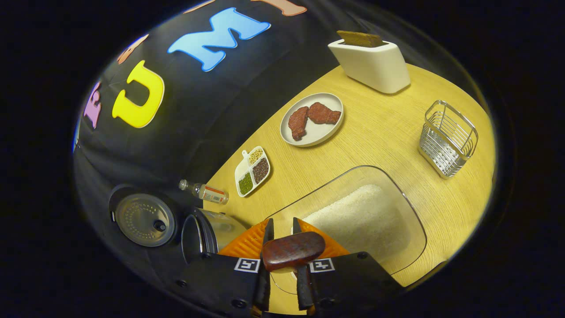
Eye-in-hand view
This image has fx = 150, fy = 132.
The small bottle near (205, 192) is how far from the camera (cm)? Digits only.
42.2

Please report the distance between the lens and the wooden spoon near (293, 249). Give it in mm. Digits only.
70

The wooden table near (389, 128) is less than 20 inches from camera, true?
Yes

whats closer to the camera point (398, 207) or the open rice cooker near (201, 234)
point (398, 207)

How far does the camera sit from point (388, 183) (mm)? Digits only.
196

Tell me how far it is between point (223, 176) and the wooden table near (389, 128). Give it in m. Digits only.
0.622

